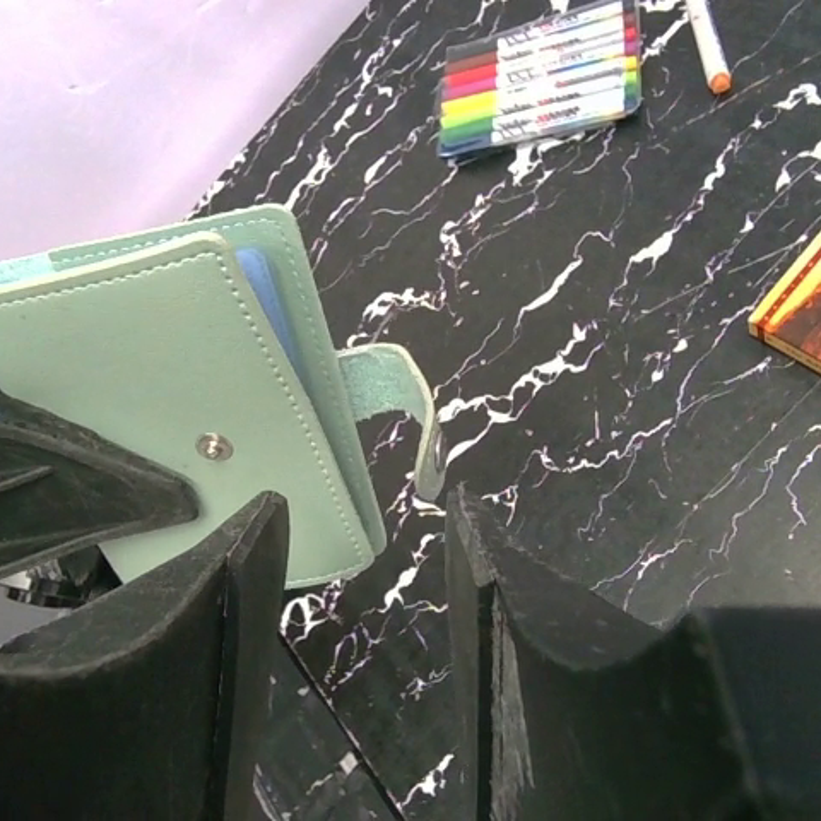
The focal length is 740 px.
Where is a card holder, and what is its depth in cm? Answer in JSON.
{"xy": [120, 325], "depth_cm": 15.7}
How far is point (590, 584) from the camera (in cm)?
41.2
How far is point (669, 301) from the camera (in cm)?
44.3
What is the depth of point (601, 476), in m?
0.428
